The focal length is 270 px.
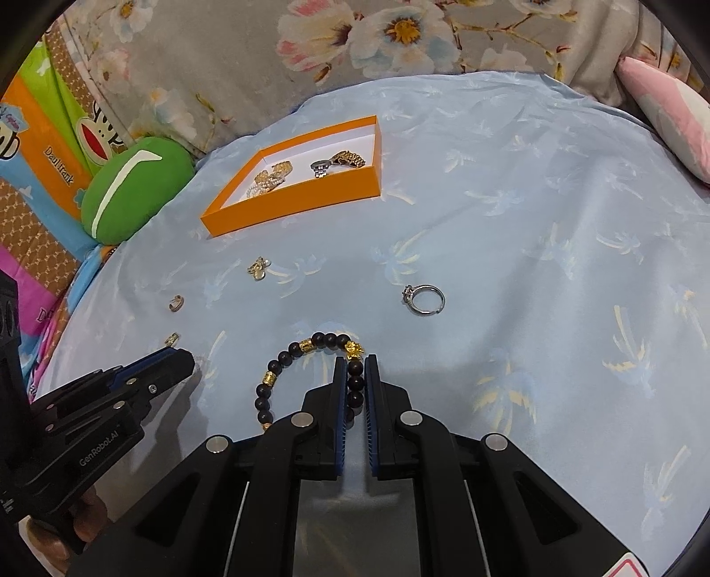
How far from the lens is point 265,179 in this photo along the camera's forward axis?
34.8 cm

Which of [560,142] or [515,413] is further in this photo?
[560,142]

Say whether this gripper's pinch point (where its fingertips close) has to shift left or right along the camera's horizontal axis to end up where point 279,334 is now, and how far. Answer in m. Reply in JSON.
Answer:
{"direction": "left", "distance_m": 0.050}

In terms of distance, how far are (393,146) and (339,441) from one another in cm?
35.0

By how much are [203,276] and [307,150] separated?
278 mm

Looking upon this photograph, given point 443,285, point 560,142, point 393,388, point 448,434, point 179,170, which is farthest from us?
point 179,170

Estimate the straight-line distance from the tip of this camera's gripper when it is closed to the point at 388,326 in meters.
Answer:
0.035

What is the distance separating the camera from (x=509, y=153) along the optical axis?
0.782 ft

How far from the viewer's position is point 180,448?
0.131 m

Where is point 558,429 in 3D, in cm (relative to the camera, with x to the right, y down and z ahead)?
(9.0, 5.8, 8.7)

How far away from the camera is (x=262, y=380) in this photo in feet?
0.494

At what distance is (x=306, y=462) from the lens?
0.061 metres

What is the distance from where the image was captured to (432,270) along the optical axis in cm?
16.8

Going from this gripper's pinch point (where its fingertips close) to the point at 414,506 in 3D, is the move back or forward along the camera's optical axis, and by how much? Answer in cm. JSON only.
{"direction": "back", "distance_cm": 4.1}

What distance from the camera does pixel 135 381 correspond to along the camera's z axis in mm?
104

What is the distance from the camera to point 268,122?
0.544 meters

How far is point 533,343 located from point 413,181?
0.639 feet

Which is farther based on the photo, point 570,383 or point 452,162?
point 452,162

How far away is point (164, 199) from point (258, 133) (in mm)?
283

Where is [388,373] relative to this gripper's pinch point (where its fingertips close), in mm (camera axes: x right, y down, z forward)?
(15, 1, 4)

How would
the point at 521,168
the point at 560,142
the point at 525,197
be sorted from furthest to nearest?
the point at 560,142
the point at 521,168
the point at 525,197

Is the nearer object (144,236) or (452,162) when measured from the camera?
(452,162)

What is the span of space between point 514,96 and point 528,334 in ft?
1.459

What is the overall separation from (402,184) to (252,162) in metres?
0.273

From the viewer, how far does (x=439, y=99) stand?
1.203 feet

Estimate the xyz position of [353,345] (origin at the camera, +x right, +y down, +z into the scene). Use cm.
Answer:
(-0.2, 2.4, 14.2)

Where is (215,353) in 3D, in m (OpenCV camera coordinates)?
(-0.101, 0.039, 0.175)
